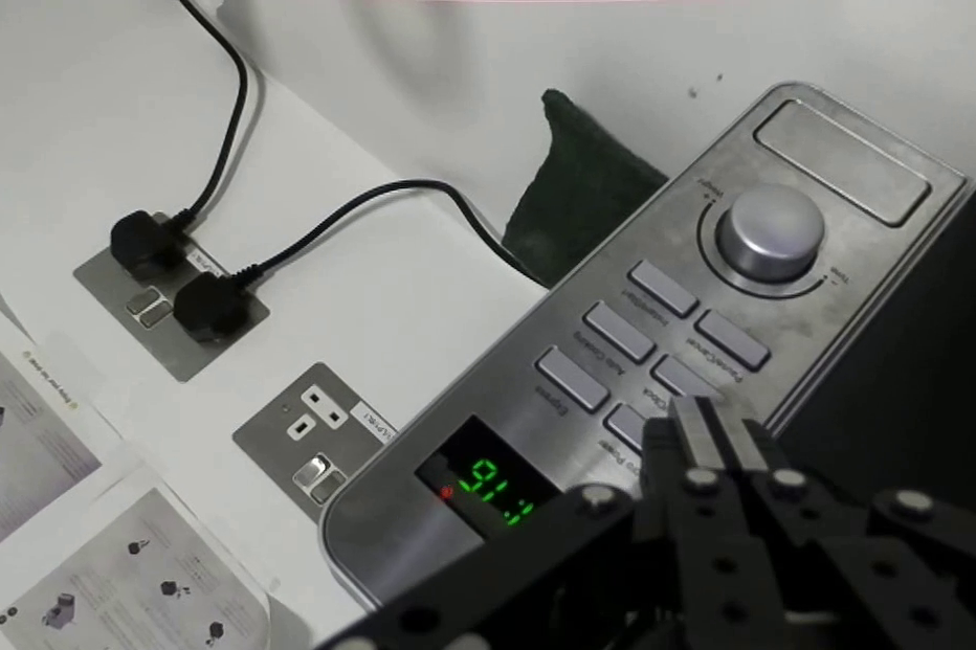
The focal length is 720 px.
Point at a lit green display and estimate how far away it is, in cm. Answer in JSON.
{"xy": [489, 477], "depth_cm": 19.9}
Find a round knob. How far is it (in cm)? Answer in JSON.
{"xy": [772, 232], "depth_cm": 22.5}
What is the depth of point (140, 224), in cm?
57.7
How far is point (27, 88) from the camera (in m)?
0.666
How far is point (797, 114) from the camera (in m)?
0.262
